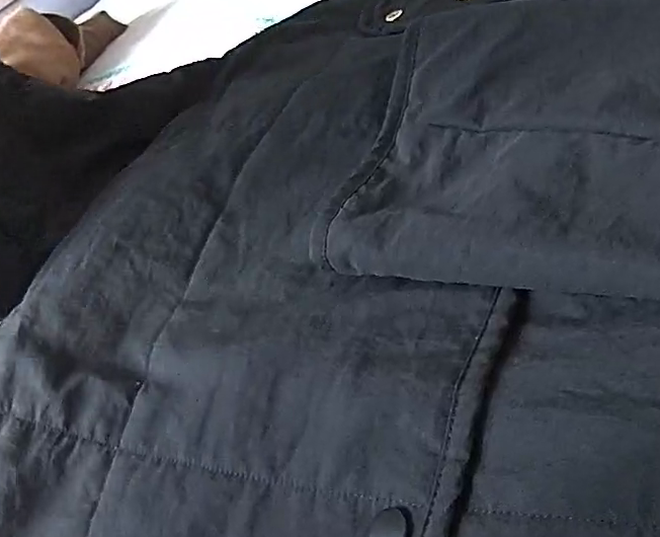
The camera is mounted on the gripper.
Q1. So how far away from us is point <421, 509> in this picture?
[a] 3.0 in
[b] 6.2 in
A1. [b] 6.2 in

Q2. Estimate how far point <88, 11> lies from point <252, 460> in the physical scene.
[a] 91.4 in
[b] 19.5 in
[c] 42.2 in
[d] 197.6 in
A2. [c] 42.2 in

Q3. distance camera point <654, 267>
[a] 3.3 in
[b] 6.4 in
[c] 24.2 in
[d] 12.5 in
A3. [b] 6.4 in

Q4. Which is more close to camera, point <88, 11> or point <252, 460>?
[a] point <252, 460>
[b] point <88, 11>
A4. [a] point <252, 460>

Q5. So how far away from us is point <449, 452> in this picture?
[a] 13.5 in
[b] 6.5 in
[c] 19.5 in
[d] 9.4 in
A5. [b] 6.5 in

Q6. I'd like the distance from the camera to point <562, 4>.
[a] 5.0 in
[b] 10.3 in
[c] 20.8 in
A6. [b] 10.3 in

